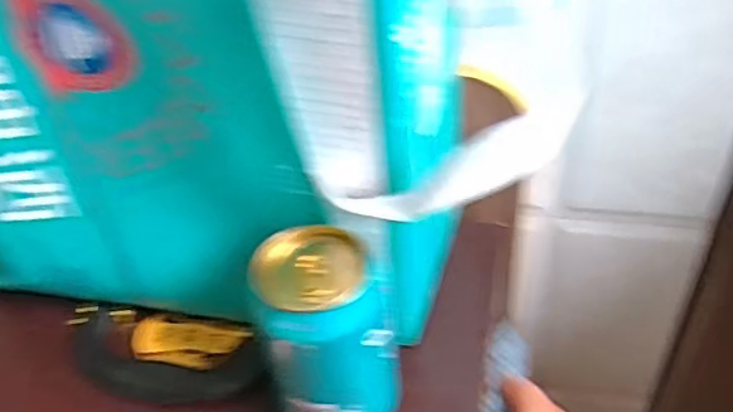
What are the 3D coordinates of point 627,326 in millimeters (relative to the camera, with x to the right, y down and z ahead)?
(241, 111, 633)

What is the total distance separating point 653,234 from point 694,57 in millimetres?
158

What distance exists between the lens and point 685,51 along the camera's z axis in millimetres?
451

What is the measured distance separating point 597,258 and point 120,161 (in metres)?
0.39

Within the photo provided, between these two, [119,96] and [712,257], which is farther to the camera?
[712,257]

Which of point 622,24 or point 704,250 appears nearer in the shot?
point 622,24

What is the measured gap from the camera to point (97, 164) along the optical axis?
0.38 meters

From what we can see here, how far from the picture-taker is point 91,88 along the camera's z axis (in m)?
0.35

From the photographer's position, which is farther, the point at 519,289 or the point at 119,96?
the point at 519,289

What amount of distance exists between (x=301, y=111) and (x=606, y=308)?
0.42 metres

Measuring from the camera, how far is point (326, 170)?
332 mm

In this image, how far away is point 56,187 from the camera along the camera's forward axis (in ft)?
1.27

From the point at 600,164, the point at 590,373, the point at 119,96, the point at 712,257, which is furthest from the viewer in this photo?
the point at 590,373

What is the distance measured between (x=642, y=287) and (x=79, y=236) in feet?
1.46

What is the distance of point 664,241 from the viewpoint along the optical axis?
0.56 meters

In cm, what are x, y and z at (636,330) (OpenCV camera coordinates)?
(25.0, 11.5, 63.5)

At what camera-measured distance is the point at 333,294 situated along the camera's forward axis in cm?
32.5

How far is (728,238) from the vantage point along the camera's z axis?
0.58 m

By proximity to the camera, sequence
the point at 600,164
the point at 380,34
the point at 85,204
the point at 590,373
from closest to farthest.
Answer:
the point at 380,34 < the point at 85,204 < the point at 600,164 < the point at 590,373

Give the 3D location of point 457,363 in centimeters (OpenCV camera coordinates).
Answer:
(5.6, 9.5, 42.3)

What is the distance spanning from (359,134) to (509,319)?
0.36 m

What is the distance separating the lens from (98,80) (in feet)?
1.13

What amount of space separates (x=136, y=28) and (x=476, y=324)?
0.26 meters
